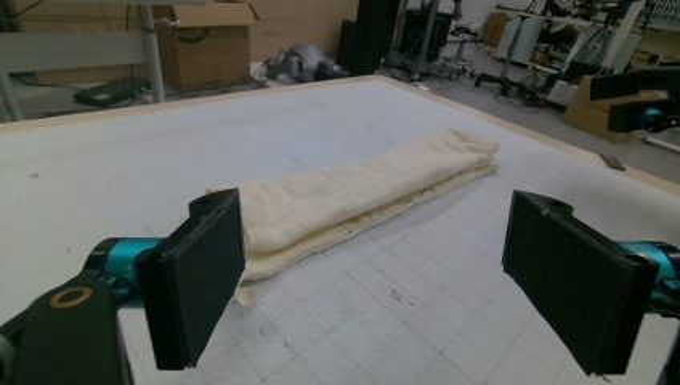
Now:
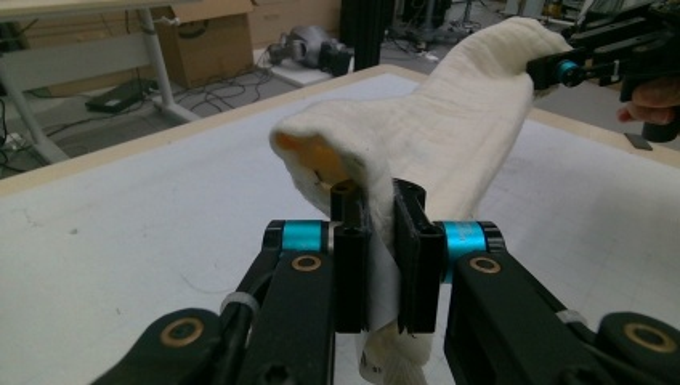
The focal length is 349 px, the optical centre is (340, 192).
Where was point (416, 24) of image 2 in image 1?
[411, 56]
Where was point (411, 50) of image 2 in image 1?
[405, 79]
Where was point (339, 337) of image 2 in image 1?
hidden
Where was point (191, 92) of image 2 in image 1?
[183, 95]
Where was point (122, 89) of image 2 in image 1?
[114, 84]
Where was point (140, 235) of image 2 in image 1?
[106, 185]
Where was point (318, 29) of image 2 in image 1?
[316, 49]
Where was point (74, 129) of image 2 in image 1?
hidden
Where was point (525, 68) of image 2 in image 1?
moved
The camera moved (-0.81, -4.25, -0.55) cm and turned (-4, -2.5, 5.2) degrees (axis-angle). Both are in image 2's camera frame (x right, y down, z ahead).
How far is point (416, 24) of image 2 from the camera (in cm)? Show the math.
In image 1: (411, 56)
Lens distortion: small
Corrected for the turn = (411, 56) rotated by (4, 2.5, -5.2) degrees = (415, 19)
Shift in y = 19 - 24 = -5 px, too small to triangulate
Depth ~ 360.3 cm
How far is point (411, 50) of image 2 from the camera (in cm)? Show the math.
In image 1: (405, 79)
Lens distortion: small
Corrected for the turn = (405, 79) rotated by (4, 2.5, -5.2) degrees = (411, 44)
Shift in y = 44 - 50 = -6 px, too small to triangulate
Depth ~ 318.7 cm
